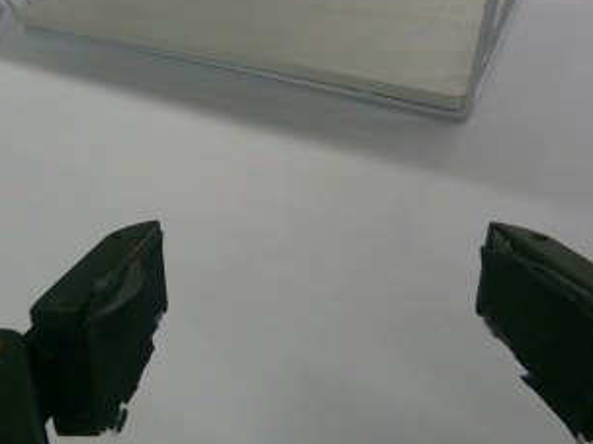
Operator: From the viewpoint of this shot, is point (470, 362) under 26 cm away? (yes/no)
Robot: Yes.
Operator: Depth reading at point (488, 151)? In centimetres, please. No need to be exact. Digits only.
Robot: 22
Operator: how far is point (0, 317) from point (282, 437) in real life
In centimetres, please. No need to be exact. Digits only.
Robot: 15
Operator: how far away is point (0, 317) from the camera in this shot
In centimetres, please. No need to be exact. Digits only.
Robot: 20
Operator: How far into the scene is point (366, 335), counting from the camera? In centimetres, please. No need to be exact. Digits only.
Robot: 18
Operator: In terms of distance to the camera, which is greater: point (282, 437) or point (310, 261)?
Robot: point (310, 261)
Operator: How far is point (249, 182) from me, looking through this camera? In centimetres, please. No need to be exact. Digits only.
Robot: 23
